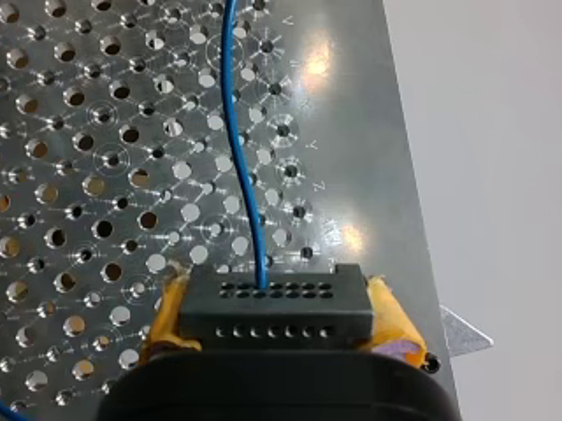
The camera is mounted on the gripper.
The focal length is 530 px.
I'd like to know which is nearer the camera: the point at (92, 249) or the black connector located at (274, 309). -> The black connector located at (274, 309).
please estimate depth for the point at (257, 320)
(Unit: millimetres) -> Approx. 105 millimetres.
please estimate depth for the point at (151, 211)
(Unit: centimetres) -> Approx. 23.9 centimetres.
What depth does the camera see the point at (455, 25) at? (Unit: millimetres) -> Approx. 284 millimetres.
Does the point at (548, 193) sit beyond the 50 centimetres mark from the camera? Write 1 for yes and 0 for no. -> 0
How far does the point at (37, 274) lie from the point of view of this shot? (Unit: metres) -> Approx. 0.229 metres.
